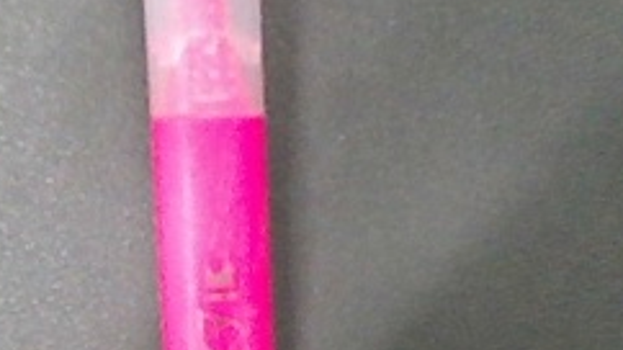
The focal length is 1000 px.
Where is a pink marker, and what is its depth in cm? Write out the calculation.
Pixel: (214, 328)
Edge pixels: (158, 298), (271, 292)
Size in the image = sqrt((271 - 158)**2 + (298 - 292)**2) = 113 px
True size ~ 1.6 cm
Distance = focal length * true size / size in the image = 1000 * 1.6 / 113 = 14.2 cm
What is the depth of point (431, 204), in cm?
14.9
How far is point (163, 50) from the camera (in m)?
0.130
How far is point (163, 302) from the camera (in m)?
0.139
